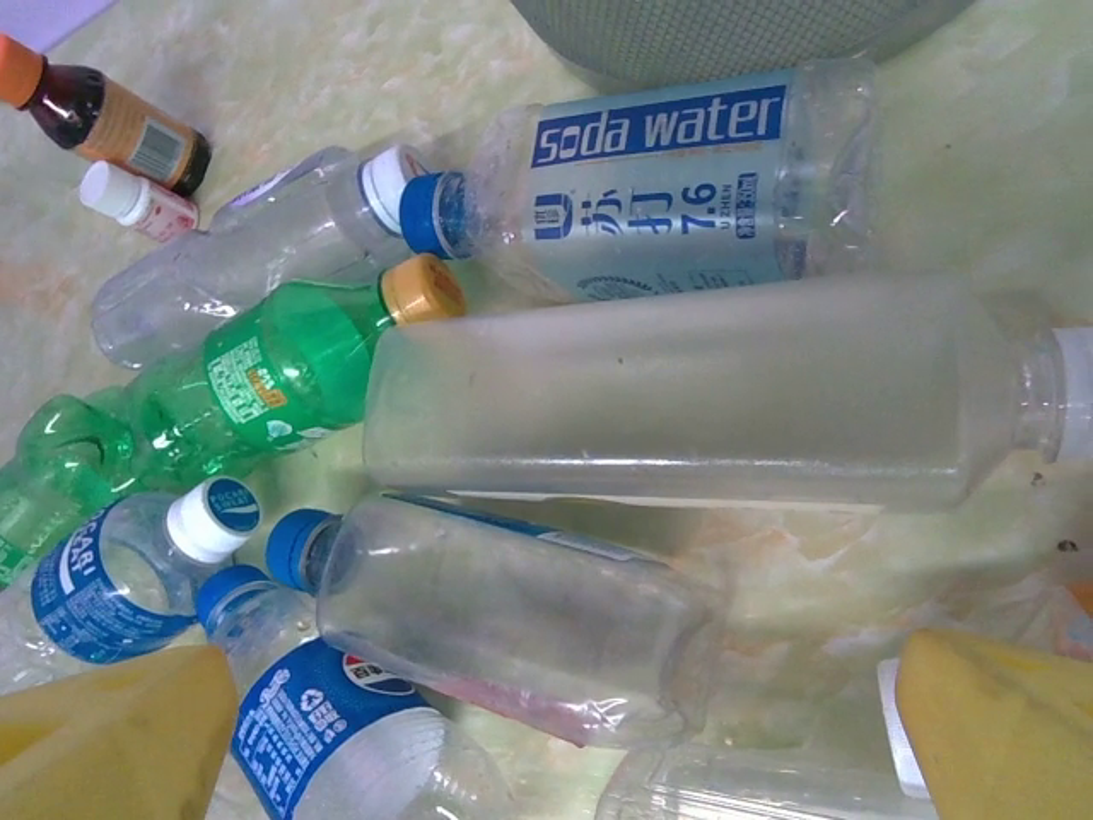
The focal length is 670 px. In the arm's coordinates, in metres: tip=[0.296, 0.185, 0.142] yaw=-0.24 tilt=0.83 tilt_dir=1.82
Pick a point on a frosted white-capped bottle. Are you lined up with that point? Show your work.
Frosted white-capped bottle: pixel (882, 392)
Going straight down, the gripper lands at: (760, 627)
Error right in the picture ≈ 0.044 m
Error up in the picture ≈ 0.053 m
Picture right, in the arm's axes = (cos(yaw), sin(yaw)) = (cos(-0.24), sin(-0.24)) = (0.971, -0.238)
Picture up, in the arm's axes = (-sin(yaw), cos(yaw)) = (0.238, 0.971)
Move = error right * picture right + error up * picture up = 0.044 * (0.971, -0.238) + 0.053 * (0.238, 0.971) = (0.055, 0.041) m
New position = tip + move = (0.296, 0.185) + (0.055, 0.041) = (0.351, 0.226) m
Length of the move = sqrt(0.055^2 + 0.041^2) = 0.069 m
Lined up (within 0.02 m)? 0.069 >= 0.02, so no
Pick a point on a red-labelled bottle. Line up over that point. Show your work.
Red-labelled bottle: pixel (89, 115)
Going straight down, the gripper lands at: (760, 627)
Error right in the picture ≈ -0.286 m
Error up in the picture ≈ 0.250 m
Picture right, in the arm's axes = (cos(yaw), sin(yaw)) = (cos(-0.24), sin(-0.24)) = (0.971, -0.238)
Picture up, in the arm's axes = (-sin(yaw), cos(yaw)) = (0.238, 0.971)
Move = error right * picture right + error up * picture up = -0.286 * (0.971, -0.238) + 0.250 * (0.238, 0.971) = (-0.218, 0.311) m
New position = tip + move = (0.296, 0.185) + (-0.218, 0.311) = (0.078, 0.496) m
Length of the move = sqrt((-0.218)^2 + 0.311^2) = 0.380 m
Lined up already (within 0.02 m)? 0.380 >= 0.02, so no
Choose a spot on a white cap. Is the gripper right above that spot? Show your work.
White cap: pixel (214, 520)
Going straight down, the gripper lands at: (760, 627)
Error right in the picture ≈ -0.195 m
Error up in the picture ≈ 0.044 m
Picture right, in the arm's axes = (cos(yaw), sin(yaw)) = (cos(-0.24), sin(-0.24)) = (0.971, -0.238)
Picture up, in the arm's axes = (-sin(yaw), cos(yaw)) = (0.238, 0.971)
Move = error right * picture right + error up * picture up = -0.195 * (0.971, -0.238) + 0.044 * (0.238, 0.971) = (-0.179, 0.089) m
New position = tip + move = (0.296, 0.185) + (-0.179, 0.089) = (0.117, 0.274) m
Length of the move = sqrt((-0.179)^2 + 0.089^2) = 0.200 m
Lined up (within 0.02 m)? 0.200 >= 0.02, so no
